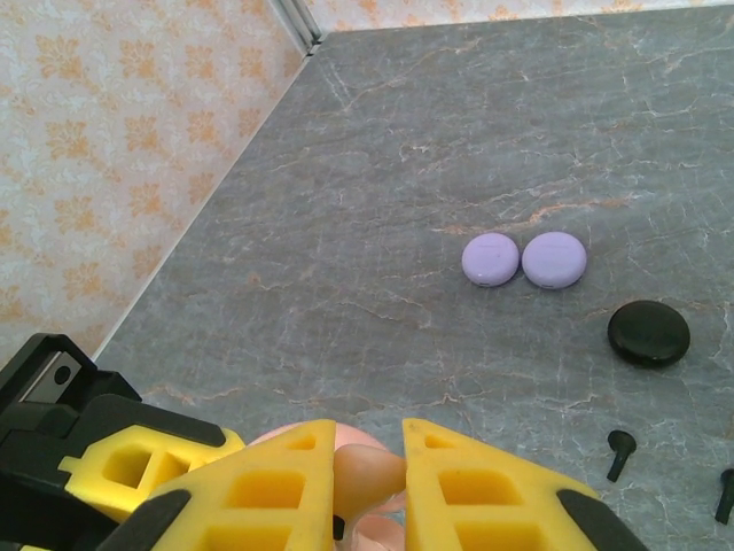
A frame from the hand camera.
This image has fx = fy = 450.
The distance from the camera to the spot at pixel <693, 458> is 27.7cm.
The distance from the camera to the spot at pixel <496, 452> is 7.5cm.
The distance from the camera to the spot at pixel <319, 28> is 77.6cm.
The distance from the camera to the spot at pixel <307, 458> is 7.3cm.
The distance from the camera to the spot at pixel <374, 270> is 45.5cm.
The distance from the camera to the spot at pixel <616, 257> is 35.8cm.
